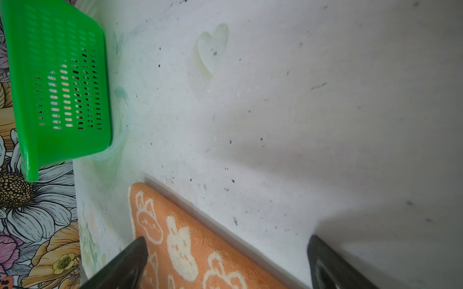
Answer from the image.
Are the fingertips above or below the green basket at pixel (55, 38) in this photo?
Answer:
Below.
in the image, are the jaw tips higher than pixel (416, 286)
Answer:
Yes.
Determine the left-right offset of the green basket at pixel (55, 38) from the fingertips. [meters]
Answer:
0.214m to the left.
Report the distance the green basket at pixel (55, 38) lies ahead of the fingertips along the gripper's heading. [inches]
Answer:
7.3in.
